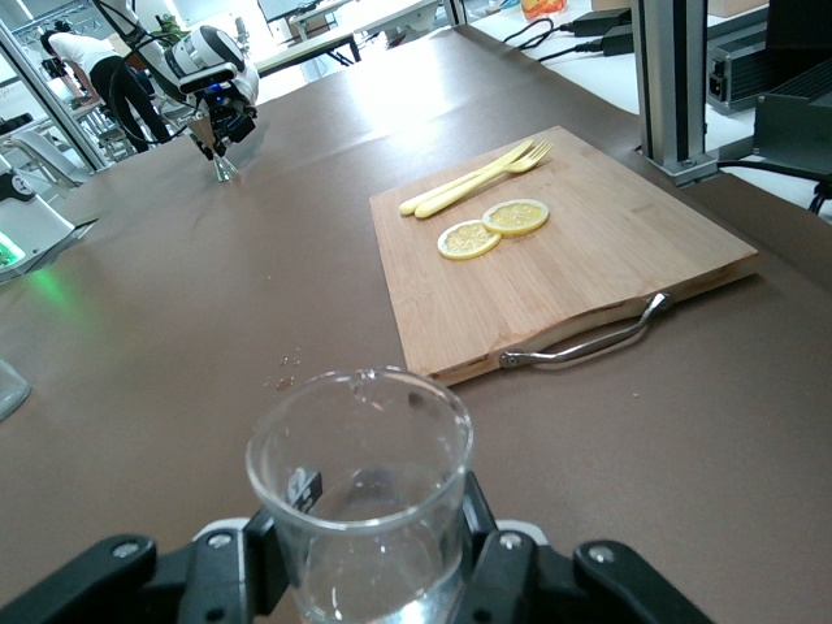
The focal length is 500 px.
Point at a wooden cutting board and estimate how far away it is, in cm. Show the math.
Location: (619, 243)
Edge pixels: (391, 297), (668, 195)
Span in the image = √((668 − 391)² + (297 − 195)²) = 295 px
Physical span ≈ 23.4 cm
Depth = focal length × physical span ÷ span in the image = 500 × 23.4 ÷ 295 = 39.7 cm
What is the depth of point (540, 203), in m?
0.444
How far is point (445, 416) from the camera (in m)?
0.144
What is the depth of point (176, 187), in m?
1.022
